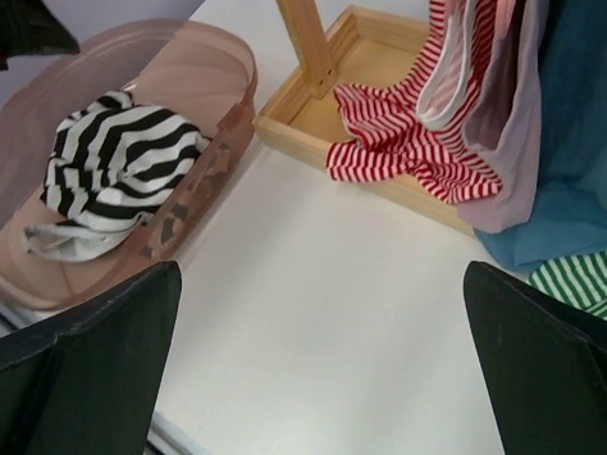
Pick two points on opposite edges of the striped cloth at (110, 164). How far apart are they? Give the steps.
Physical span ≈ 25.0 cm
Edges: (40, 255), (157, 105)
Apparent span = √((157 − 40)² + (255 − 105)²) = 190 px
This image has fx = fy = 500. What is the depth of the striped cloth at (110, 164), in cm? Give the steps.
Distance from the camera = focal length × physical span / apparent span = 500 × 25.0 / 190 = 65.8 cm
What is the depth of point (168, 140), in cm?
64.9
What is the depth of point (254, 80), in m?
0.613
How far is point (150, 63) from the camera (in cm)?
77.3
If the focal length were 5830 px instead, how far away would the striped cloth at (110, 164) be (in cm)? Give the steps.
Distance from the camera = focal length × physical span / apparent span = 5830 × 25.0 / 190 = 767.1 cm
